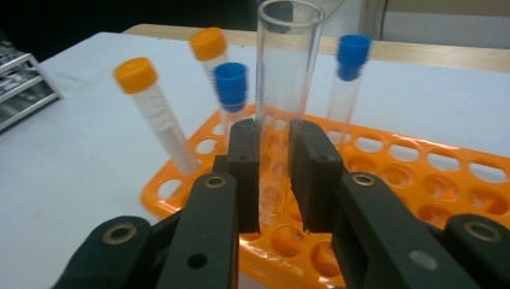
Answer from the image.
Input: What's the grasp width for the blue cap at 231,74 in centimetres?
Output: 1.4 cm
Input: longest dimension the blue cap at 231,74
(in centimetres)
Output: 2.3 cm
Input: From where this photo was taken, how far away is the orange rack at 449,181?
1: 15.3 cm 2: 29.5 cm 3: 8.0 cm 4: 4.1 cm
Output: 1
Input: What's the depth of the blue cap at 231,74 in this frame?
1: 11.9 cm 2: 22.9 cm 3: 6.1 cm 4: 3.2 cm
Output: 1
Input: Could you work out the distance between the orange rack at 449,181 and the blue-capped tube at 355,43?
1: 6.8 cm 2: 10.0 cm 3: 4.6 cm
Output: 2
